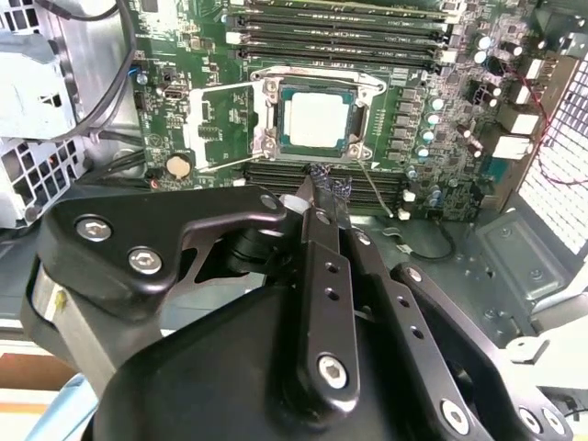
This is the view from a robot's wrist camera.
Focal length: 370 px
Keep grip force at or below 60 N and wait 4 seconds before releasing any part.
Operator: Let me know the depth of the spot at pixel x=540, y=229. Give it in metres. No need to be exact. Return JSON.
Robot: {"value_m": 0.25}
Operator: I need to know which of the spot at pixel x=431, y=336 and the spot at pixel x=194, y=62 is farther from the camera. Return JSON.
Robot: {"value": "spot at pixel x=194, y=62"}
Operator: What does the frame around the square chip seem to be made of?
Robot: It seems to be made of metal.
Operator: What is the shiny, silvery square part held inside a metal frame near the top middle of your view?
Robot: A computer processor (CPU)
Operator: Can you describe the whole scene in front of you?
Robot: A green circuit board sits inside an open metal computer case, with a processor in its socket and long memory slots on either side. A black robotic gripper with silver screws reaches in from the bottom of the view. Dark cables run along the left side, and a thin red wire is on the right.
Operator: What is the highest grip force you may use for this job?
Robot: 60 N
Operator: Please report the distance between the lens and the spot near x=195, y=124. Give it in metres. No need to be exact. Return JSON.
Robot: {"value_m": 0.25}
